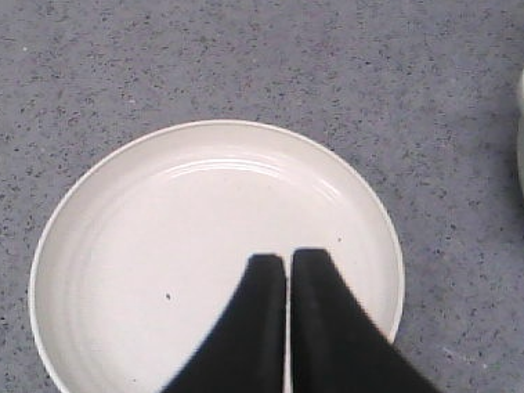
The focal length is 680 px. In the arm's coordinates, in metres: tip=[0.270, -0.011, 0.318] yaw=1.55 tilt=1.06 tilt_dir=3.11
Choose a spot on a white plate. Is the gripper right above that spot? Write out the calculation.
White plate: at (145, 247)
Spot straight below the gripper: below the picture
Gap right in the picture ≈ -0.070 m
Gap up in the picture ≈ 0.140 m
Picture right, in the arm's axes = (cos(yaw), sin(yaw)) = (cos(1.55), sin(1.55)) = (0.021, 1.000)
Picture up, in the arm's axes = (-sin(yaw), cos(yaw)) = (-1.000, 0.021)
Move = gap right × picture right + gap up × picture up = -0.070 × (0.021, 1.000) + 0.140 × (-1.000, 0.021) = (-0.141, -0.067) m
Target = tip + move = (0.270, -0.011) + (-0.141, -0.067) = (0.129, -0.078) m
Distance to move = √((-0.141)² + (-0.067)²) = 0.156 m
Lined up (within 0.02 m)? 0.156 ≥ 0.02, so no
